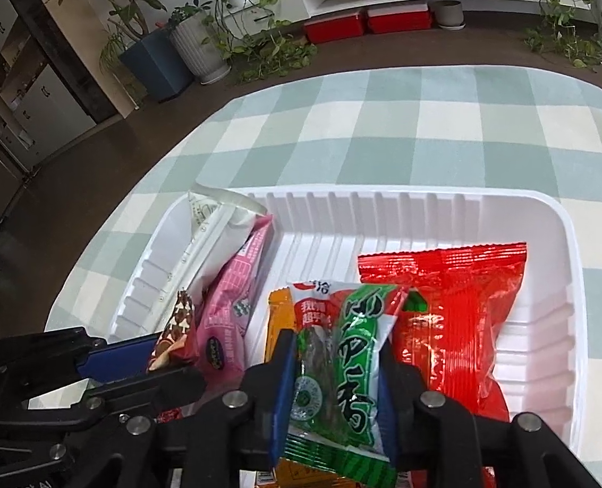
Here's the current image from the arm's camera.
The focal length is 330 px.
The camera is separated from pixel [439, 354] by 100mm.
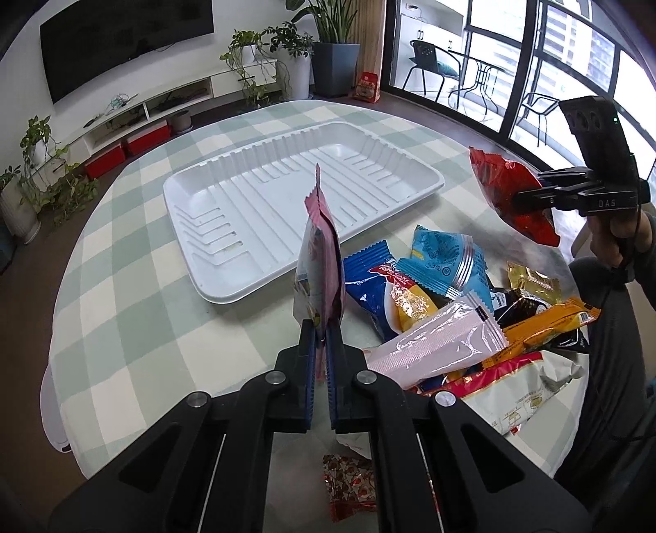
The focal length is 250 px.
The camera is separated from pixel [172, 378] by 155mm.
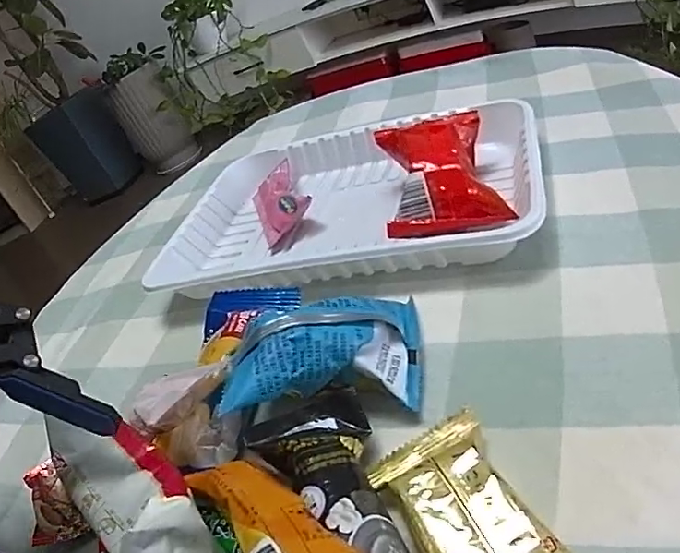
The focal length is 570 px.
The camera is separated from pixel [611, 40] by 1886mm.
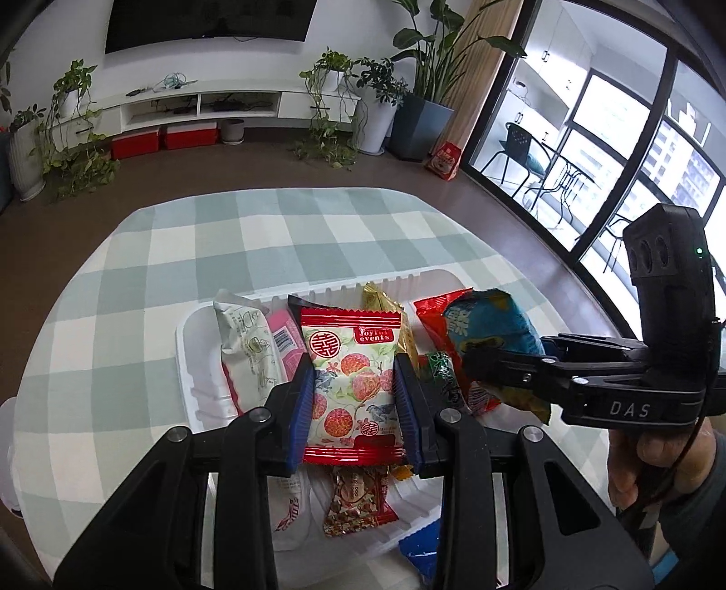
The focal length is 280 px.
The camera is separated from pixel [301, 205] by 360mm.
